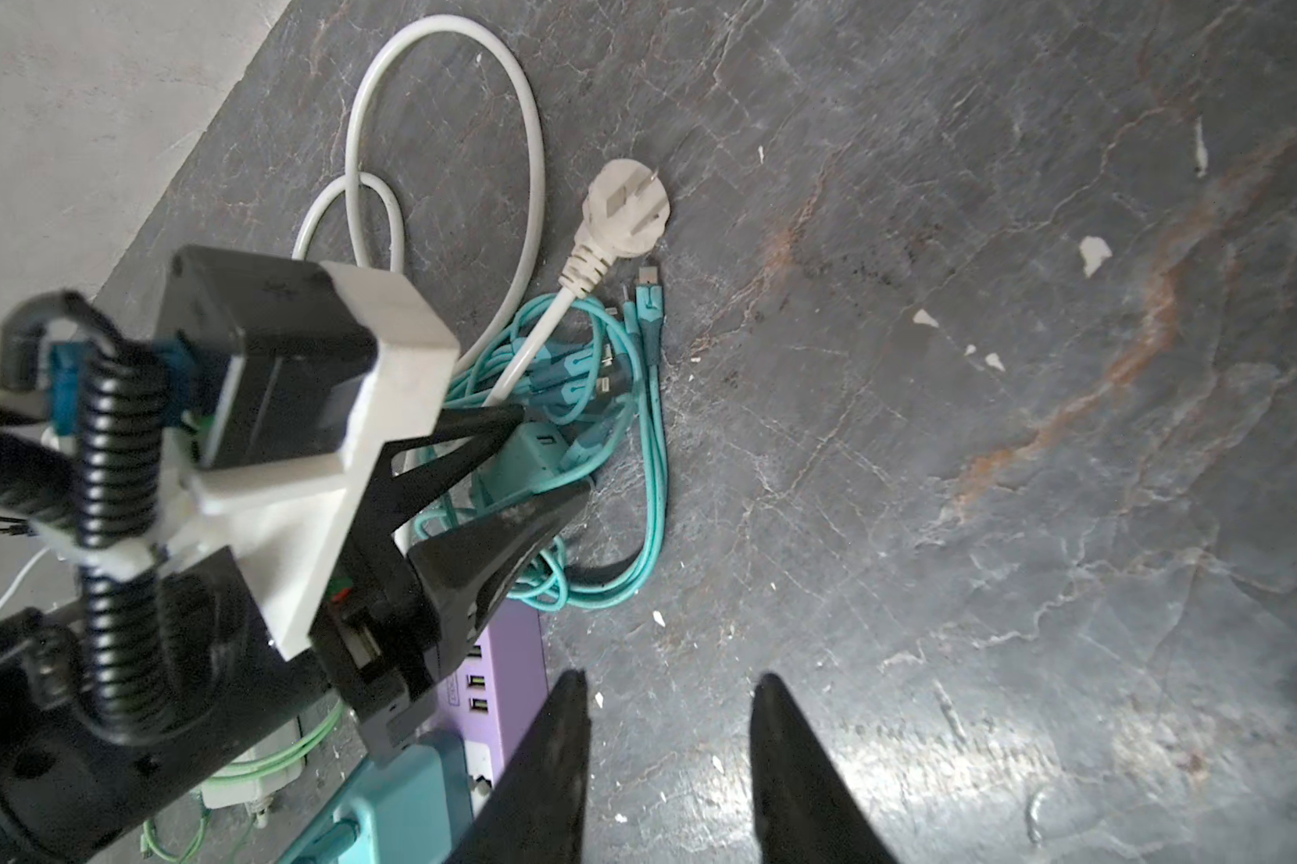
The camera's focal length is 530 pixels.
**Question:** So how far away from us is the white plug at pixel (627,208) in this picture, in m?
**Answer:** Approx. 0.218 m.

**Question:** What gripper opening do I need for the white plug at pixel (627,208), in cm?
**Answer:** Approx. 3.1 cm.

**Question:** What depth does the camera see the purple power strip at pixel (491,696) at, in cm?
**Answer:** Approx. 22.7 cm.

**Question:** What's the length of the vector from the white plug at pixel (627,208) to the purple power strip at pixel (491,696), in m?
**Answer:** Approx. 0.203 m.

